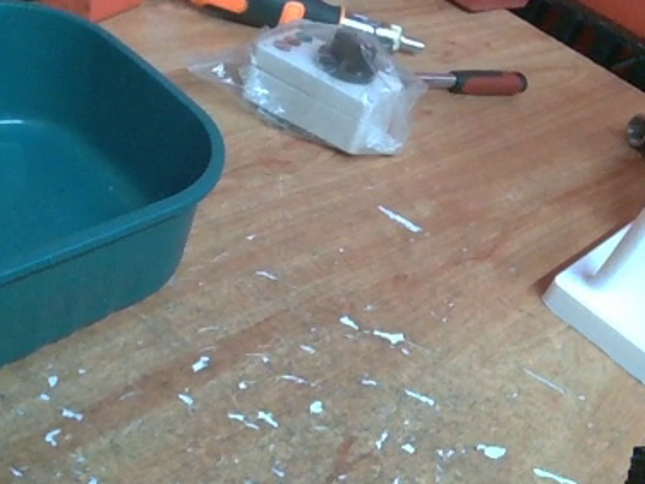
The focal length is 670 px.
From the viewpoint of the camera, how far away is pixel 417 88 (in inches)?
17.02

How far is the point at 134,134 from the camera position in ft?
1.019

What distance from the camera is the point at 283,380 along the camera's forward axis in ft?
0.893

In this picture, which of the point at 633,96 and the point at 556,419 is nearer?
the point at 556,419

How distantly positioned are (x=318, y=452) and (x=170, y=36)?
0.322 m

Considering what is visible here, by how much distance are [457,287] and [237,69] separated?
185 mm

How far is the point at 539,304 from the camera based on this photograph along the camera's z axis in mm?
353

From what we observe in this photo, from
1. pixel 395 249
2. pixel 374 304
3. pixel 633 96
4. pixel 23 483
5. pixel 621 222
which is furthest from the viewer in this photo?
pixel 633 96

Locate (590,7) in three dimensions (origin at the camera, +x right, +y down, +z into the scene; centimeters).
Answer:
(28.7, -25.0, 72.4)

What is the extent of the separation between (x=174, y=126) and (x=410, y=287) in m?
0.139

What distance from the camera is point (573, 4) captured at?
0.713 metres

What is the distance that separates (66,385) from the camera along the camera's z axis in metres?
0.243

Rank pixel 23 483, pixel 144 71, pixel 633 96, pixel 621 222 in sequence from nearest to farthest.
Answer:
pixel 23 483 → pixel 144 71 → pixel 621 222 → pixel 633 96

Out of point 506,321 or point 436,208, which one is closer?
point 506,321

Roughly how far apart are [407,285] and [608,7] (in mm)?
532

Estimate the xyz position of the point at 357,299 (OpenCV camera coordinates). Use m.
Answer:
(0.016, 0.027, 0.319)

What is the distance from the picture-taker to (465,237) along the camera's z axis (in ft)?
1.246

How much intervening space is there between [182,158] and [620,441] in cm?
22.8

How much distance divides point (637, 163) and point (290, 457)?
0.387 m

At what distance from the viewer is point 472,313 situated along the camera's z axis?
1.096 ft

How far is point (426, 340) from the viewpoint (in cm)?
31.1

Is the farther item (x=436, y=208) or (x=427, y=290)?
(x=436, y=208)

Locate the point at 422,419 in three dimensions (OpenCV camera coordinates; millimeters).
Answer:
(41, 73, 277)
